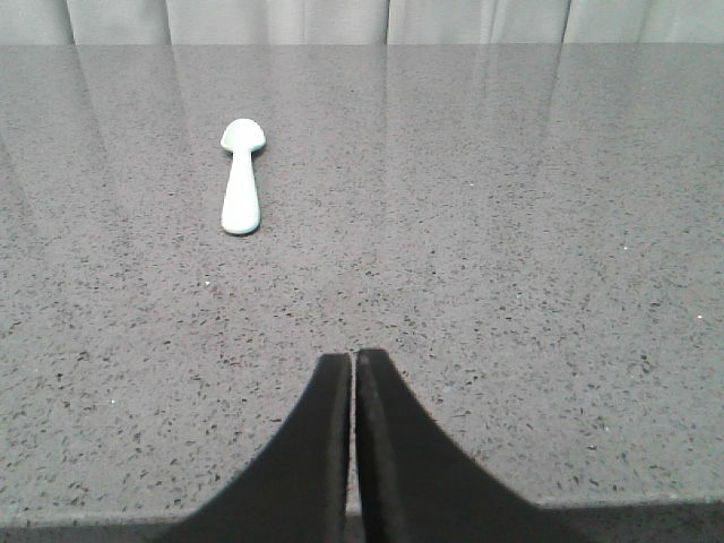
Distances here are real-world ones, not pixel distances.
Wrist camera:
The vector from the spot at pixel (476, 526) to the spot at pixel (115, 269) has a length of 10.4 inches.
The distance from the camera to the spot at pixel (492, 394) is 8.6 inches.
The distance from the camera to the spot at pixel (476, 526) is 2.4 inches.
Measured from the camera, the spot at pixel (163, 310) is 10.3 inches away.
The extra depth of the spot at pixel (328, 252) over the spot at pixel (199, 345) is 2.4 inches.
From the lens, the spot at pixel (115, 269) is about 11.4 inches away.
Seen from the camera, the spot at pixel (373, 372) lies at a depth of 4.1 inches.
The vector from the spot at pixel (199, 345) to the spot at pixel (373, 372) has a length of 6.1 inches.
